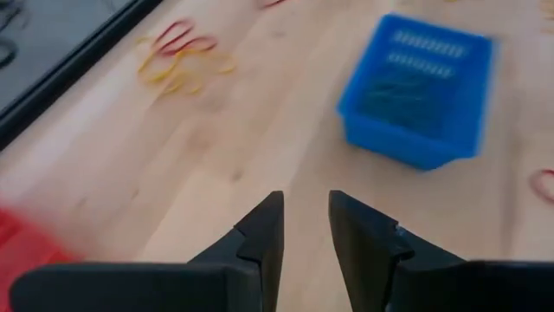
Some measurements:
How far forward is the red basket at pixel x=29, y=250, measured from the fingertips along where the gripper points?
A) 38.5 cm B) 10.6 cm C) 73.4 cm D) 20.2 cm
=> B
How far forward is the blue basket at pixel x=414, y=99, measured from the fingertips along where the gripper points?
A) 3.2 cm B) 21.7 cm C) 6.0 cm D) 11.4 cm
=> B
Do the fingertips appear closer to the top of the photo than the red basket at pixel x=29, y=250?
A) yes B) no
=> A
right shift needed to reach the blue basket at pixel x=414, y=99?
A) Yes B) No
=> A
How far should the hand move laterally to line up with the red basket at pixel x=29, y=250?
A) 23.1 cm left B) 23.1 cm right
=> A
